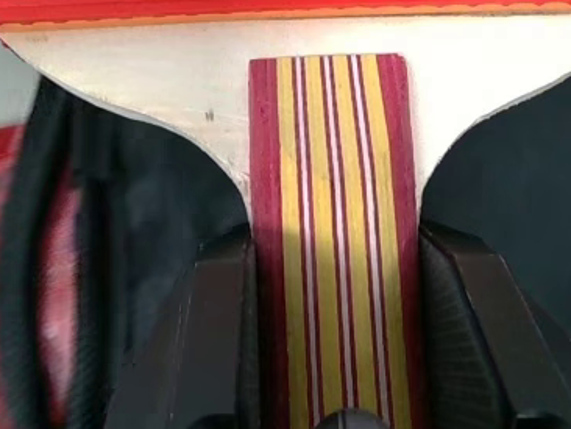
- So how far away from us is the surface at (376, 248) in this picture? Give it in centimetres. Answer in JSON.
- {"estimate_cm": 8.6}
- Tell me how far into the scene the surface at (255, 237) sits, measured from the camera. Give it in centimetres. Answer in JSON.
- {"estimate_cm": 8.8}
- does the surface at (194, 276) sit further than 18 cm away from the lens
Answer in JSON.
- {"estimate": false}
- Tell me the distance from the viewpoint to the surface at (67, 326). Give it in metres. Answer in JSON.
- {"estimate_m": 0.121}
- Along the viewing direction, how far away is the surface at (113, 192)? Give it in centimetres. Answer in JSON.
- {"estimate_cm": 12.8}
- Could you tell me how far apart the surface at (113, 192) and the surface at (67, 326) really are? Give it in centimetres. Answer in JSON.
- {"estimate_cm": 2.8}
